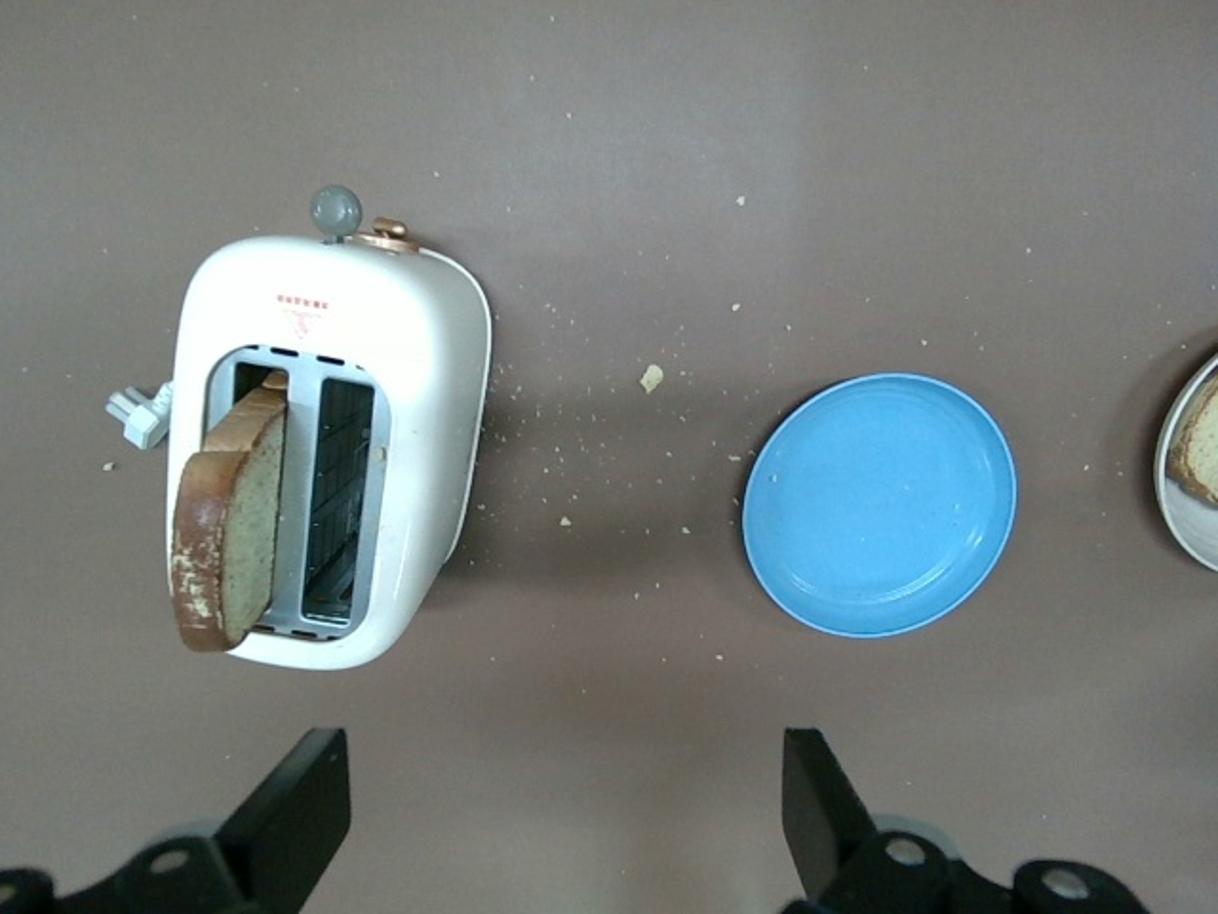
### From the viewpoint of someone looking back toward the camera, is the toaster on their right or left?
right

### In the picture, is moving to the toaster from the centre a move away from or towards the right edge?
away from

